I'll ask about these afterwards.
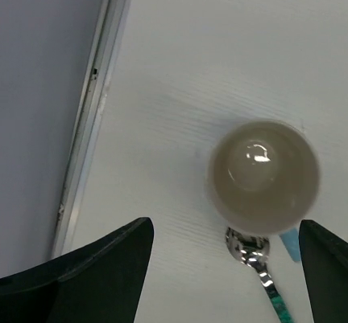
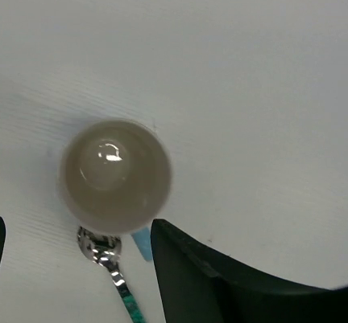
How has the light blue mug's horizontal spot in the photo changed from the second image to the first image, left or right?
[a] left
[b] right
[b] right
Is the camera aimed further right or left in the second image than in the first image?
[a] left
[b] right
[b] right
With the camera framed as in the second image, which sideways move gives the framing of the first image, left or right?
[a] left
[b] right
[a] left
